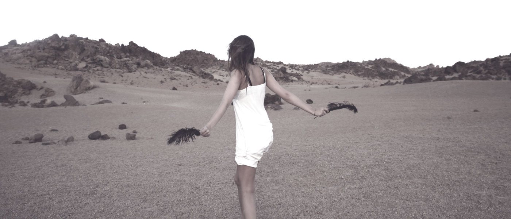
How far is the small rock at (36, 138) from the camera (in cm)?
580.5
